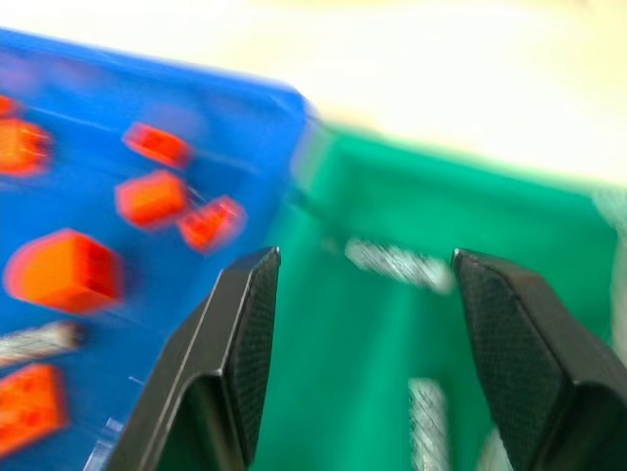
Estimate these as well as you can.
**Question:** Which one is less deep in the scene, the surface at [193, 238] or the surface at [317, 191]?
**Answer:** the surface at [317, 191]

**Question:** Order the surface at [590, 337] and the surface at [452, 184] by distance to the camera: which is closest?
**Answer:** the surface at [590, 337]

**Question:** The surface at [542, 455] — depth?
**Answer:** 0.063 metres

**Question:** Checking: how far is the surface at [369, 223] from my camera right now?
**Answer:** 0.188 metres

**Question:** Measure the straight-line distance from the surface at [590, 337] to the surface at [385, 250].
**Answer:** 0.134 metres

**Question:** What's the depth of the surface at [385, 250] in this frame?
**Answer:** 0.195 metres

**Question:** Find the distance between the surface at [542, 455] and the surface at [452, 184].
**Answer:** 0.102 metres

